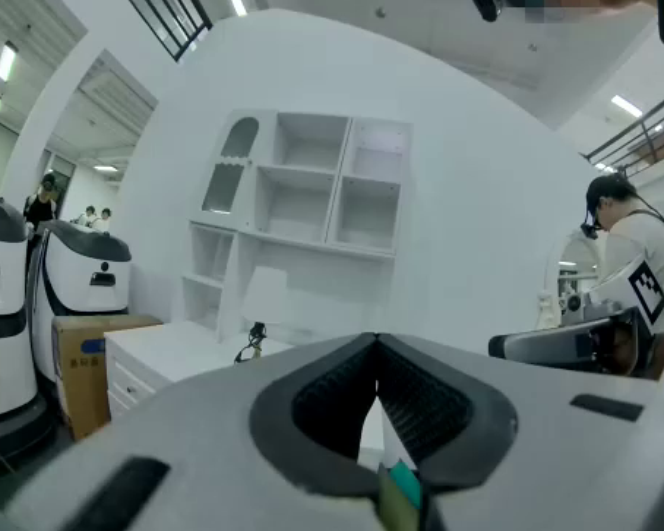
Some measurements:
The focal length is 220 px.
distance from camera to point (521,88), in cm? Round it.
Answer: Seen from the camera, point (521,88) lies at a depth of 207 cm.
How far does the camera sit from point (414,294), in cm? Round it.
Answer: Seen from the camera, point (414,294) lies at a depth of 106 cm.
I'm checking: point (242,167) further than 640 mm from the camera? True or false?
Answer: true
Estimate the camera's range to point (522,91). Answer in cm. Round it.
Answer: The distance from the camera to point (522,91) is 203 cm.
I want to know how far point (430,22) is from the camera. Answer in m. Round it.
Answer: Point (430,22) sits 1.85 m from the camera.
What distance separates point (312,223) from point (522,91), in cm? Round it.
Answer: The Euclidean distance from point (312,223) to point (522,91) measures 413 cm.
